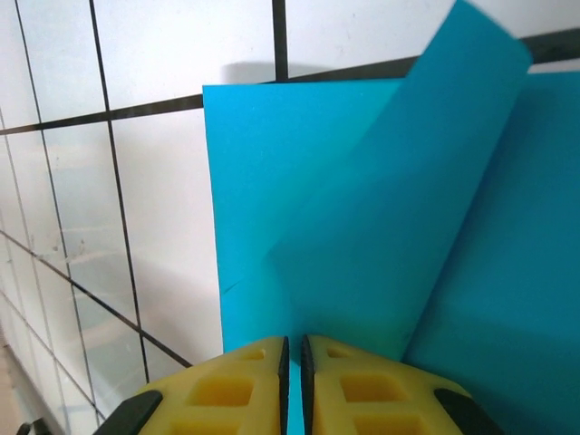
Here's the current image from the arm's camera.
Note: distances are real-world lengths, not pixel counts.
1. distance the spot at pixel <496, 378> and the spot at pixel <331, 261>
Approximately 36 millimeters.
2. How far is the spot at pixel <433, 294> from where the picture was taken?
I'd estimate 66 millimeters.
3. How far does the spot at pixel <118, 274> lie from the point of view of this shot?
Close to 176 millimeters.
4. Which of the spot at pixel <85, 144> and the spot at pixel <496, 378> is at the front, depth-wise?
The spot at pixel <496, 378>, it seems.
5. What's the depth of the spot at pixel <331, 261> in this frame?
77 millimeters, roughly.
